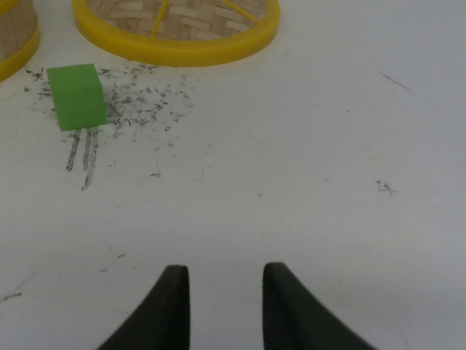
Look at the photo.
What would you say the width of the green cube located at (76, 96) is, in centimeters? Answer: 3.6cm
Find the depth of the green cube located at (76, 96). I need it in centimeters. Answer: 31.7cm
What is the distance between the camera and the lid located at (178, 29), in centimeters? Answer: 43.4cm
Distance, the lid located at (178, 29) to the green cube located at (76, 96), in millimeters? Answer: 162mm
